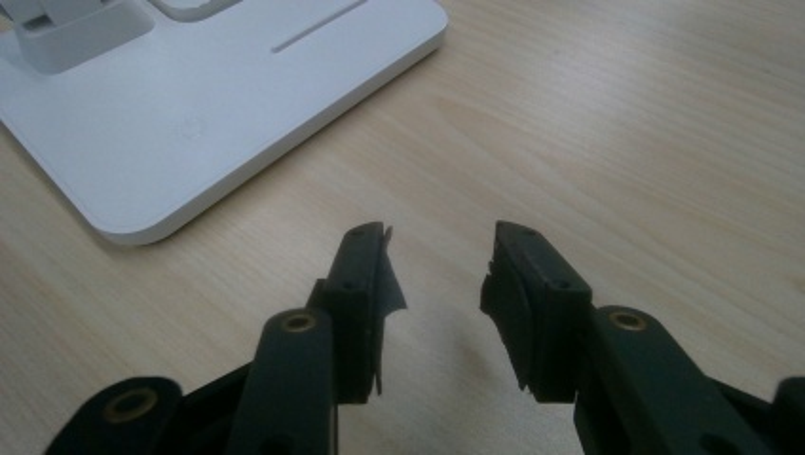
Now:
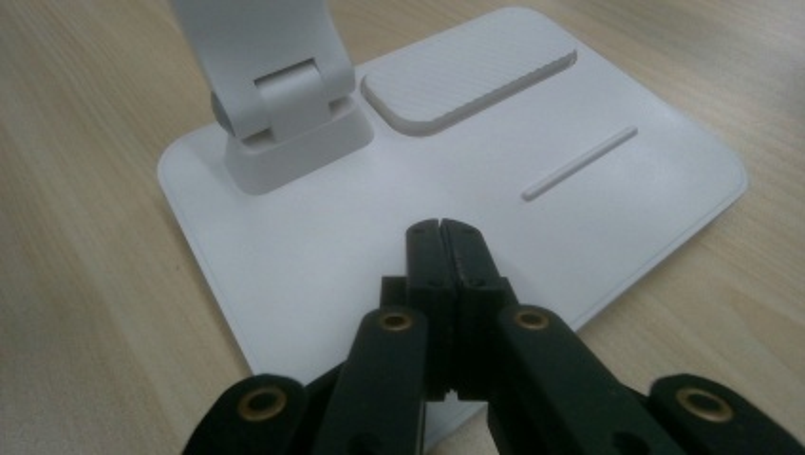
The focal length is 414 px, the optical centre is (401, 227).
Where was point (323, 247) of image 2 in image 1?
[114, 102]
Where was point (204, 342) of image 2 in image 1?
[31, 190]
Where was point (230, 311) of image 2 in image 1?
[39, 152]
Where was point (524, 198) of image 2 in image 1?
[273, 51]
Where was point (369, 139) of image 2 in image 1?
[149, 28]
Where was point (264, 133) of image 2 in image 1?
[43, 19]
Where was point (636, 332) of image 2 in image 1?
[366, 131]
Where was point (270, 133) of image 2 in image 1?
[48, 19]
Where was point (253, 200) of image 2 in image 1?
[52, 79]
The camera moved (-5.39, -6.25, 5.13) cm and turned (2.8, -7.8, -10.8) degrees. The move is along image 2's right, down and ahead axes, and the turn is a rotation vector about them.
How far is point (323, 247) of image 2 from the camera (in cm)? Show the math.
In image 1: (114, 102)
Lens distortion: small
Without the rotation = (114, 102) rotated by (-2.8, 7.8, 10.8) degrees = (217, 90)
Parallax in y = 90 - 247 = -157 px
Pixels from centre = 90 - 227 = -137 px
Depth = (focal length · move down - pixels from centre · move ahead) / parallax = (414 · (-6.25) - (-137) · 5.13) / (-157) = (-2587.5 - (-702.81)) / (-157) = -1884.69 / (-157) = 12.0 cm
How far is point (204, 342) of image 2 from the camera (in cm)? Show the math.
In image 1: (31, 190)
Lens distortion: small
Without the rotation = (31, 190) rotated by (-2.8, 7.8, 10.8) degrees = (133, 156)
Parallax in y = 156 - 342 = -186 px
Pixels from centre = 156 - 227 = -71 px
Depth = (focal length · move down - pixels from centre · move ahead) / parallax = (414 · (-6.25) - (-71) · 5.13) / (-186) = (-2587.5 - (-364.23)) / (-186) = -2223.27 / (-186) = 12.0 cm
